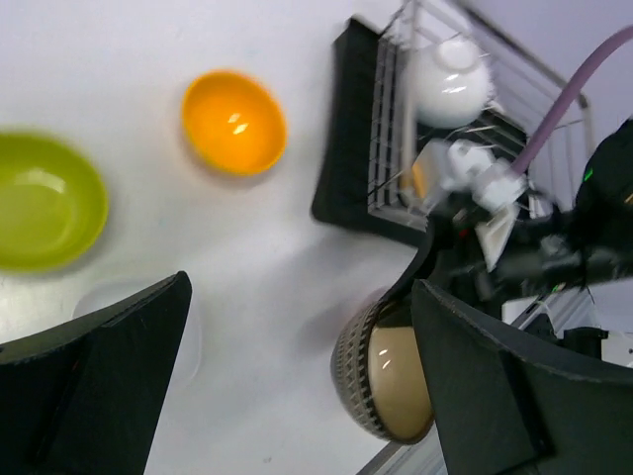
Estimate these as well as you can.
What's the depth of the spot at (x=557, y=226) in this frame in mm?
262

Is it more than 200 millimetres from the camera to the spot at (x=462, y=455)?
Nope

Does the spot at (x=126, y=89) sit beyond the 700 millimetres mark from the camera?
Nope

Is the spot at (x=395, y=60) nearer the camera than the spot at (x=619, y=242), or is it the reverse?
spot at (x=619, y=242)

